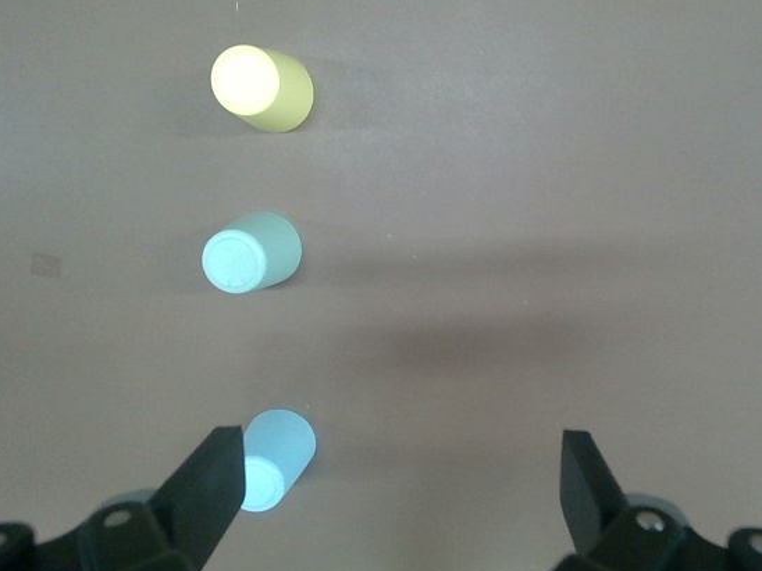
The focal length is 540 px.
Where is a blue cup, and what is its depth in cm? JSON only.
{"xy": [278, 460], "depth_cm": 50.4}
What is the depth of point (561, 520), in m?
0.591
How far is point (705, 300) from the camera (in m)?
0.552
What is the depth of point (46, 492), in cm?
58.6
